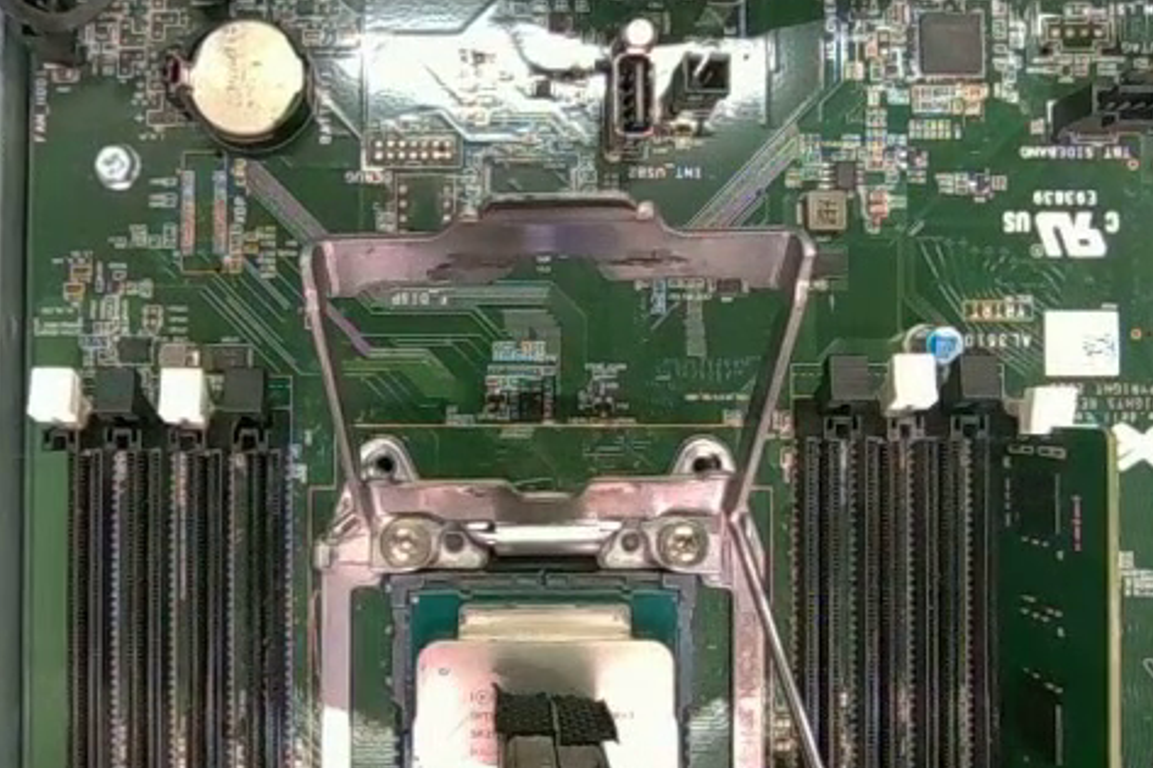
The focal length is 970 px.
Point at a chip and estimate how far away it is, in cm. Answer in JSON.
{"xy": [949, 32], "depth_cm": 16.9}
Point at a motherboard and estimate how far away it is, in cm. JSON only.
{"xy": [554, 301], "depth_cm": 16.9}
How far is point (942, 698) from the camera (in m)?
0.16
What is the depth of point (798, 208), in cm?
16.9
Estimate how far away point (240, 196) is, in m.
0.17
